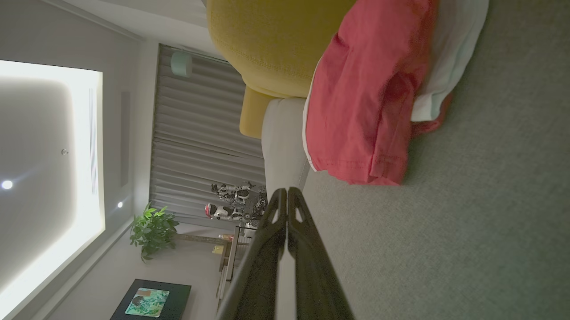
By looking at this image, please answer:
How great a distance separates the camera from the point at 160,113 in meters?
3.57

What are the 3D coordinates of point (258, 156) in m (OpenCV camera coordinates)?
(-0.484, -0.382, 3.937)

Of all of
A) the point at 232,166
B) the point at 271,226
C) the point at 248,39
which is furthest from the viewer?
the point at 232,166

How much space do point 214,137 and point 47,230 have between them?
2391mm

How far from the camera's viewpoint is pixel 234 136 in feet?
12.48

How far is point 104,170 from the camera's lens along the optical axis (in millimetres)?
3006

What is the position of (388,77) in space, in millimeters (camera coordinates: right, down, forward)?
(66, -64, 139)

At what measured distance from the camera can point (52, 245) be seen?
2.14 meters

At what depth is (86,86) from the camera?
220.5 centimetres

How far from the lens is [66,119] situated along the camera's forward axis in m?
2.04

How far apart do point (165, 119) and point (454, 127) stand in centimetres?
415.7

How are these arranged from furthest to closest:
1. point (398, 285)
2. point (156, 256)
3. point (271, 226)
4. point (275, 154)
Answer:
point (156, 256)
point (275, 154)
point (398, 285)
point (271, 226)

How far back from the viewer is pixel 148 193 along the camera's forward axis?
3910 mm

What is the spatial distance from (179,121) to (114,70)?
1.08m

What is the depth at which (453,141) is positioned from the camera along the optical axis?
146 millimetres

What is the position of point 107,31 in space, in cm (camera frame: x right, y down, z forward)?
(-210.2, -173.7, 248.1)

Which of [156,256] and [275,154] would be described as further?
[156,256]

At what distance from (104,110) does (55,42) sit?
98.2 centimetres

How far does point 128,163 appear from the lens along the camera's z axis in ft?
11.72

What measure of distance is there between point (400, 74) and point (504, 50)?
0.188ft

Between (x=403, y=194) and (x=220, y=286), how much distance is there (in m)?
3.12

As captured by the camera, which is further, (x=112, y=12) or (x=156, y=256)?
(x=156, y=256)

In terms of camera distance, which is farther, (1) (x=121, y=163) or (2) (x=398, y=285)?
(1) (x=121, y=163)
